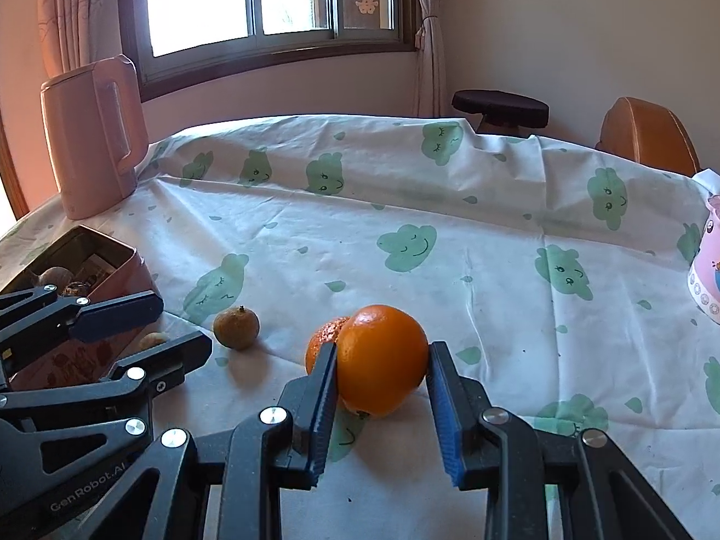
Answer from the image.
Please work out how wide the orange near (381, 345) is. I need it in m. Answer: Close to 0.030 m.
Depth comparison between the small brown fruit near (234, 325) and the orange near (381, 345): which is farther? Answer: It would be the small brown fruit.
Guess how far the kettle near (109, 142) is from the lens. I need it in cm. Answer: 32.6 cm or so.
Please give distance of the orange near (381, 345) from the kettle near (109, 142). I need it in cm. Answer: Approximately 47.1 cm.
